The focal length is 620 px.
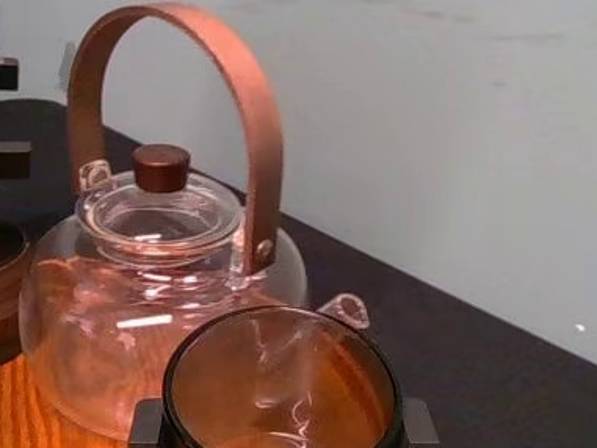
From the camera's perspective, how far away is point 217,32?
240 mm

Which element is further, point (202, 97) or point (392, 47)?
point (202, 97)

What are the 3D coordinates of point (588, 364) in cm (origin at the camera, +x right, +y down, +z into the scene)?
(17.2, 8.4, 37.6)

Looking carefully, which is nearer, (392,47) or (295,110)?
(392,47)

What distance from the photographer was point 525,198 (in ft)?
1.286

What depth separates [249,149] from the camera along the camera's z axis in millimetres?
235

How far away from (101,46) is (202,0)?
0.294m

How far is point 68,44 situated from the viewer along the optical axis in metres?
0.753

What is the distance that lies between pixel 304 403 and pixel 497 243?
0.828ft

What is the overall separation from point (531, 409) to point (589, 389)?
4.5 centimetres

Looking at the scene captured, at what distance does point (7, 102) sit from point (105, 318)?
2.086ft

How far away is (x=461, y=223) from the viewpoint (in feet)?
1.406

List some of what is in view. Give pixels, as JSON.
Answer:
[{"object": "glass", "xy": [282, 423]}]

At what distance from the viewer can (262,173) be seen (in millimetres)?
240

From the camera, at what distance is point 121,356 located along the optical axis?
0.257 m

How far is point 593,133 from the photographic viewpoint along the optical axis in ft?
1.165

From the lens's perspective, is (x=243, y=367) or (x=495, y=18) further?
(x=495, y=18)

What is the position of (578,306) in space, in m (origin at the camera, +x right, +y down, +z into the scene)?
(0.171, 0.050, 0.386)
